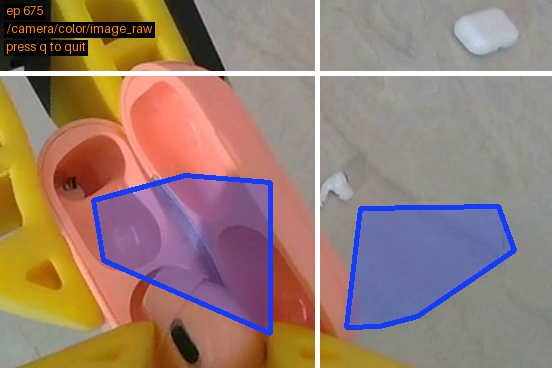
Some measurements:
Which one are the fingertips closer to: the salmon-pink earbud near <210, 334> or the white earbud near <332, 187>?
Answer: The salmon-pink earbud
